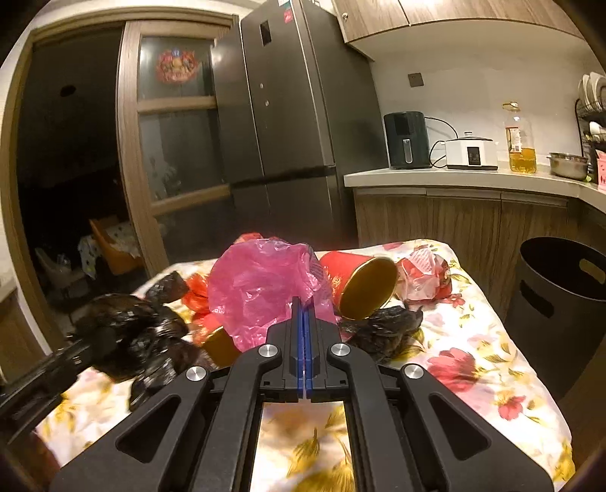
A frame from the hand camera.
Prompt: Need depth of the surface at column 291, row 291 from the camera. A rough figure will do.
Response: 14 centimeters

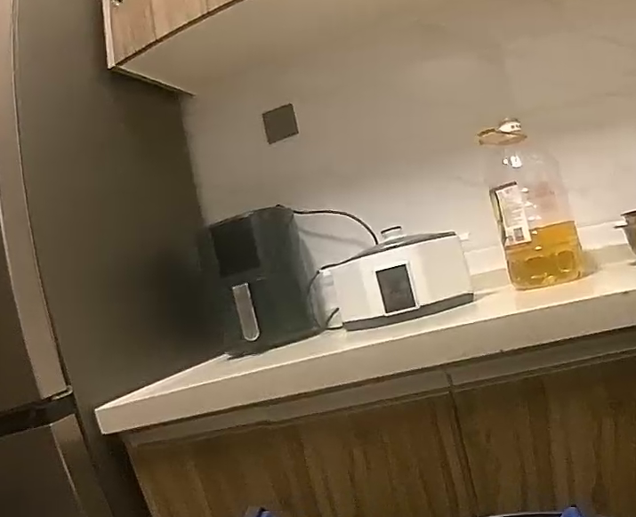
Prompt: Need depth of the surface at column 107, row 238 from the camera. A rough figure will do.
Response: 112 centimeters

